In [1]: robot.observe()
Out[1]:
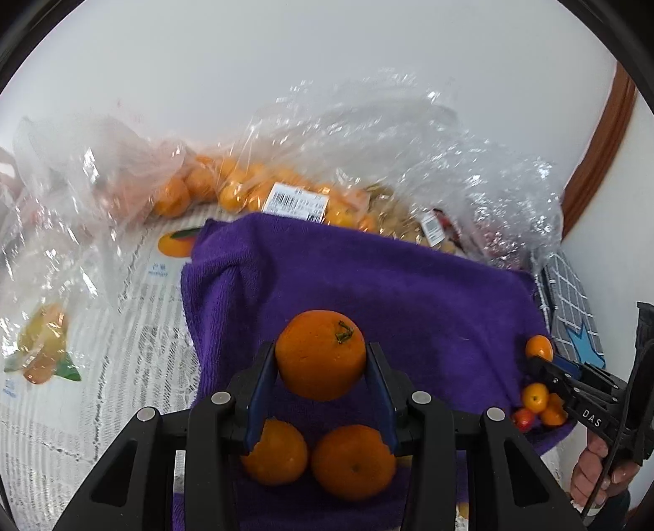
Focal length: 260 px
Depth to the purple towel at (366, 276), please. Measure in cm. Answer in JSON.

{"result_cm": 22.6}

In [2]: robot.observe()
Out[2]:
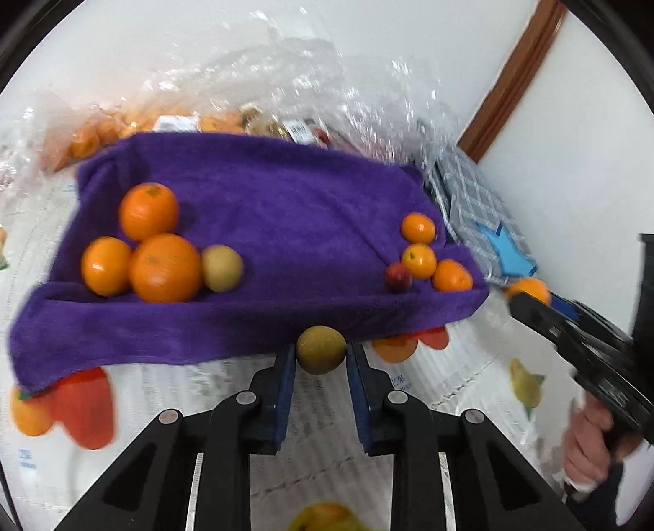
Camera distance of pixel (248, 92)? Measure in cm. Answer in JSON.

{"result_cm": 28.3}

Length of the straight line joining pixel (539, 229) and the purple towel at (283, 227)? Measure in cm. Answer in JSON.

{"result_cm": 58.4}

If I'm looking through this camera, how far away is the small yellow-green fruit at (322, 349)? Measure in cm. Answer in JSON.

{"result_cm": 11.3}

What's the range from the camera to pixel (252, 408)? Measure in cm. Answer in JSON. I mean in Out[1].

{"result_cm": 7.1}

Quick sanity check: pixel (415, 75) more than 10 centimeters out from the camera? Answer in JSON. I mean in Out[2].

{"result": true}

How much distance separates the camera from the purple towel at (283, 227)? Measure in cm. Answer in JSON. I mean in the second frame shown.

{"result_cm": 20.8}

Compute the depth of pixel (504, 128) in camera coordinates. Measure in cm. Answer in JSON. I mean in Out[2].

{"result_cm": 47.8}

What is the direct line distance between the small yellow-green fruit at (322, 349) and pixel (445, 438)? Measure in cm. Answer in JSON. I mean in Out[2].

{"result_cm": 6.7}

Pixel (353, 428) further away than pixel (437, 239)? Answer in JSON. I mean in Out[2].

{"result": false}

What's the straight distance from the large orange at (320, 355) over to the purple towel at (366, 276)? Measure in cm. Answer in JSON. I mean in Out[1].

{"result_cm": 13.4}

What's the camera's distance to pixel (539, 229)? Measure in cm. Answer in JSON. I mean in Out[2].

{"result_cm": 44.7}

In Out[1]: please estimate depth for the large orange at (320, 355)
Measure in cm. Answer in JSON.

{"result_cm": 10.0}

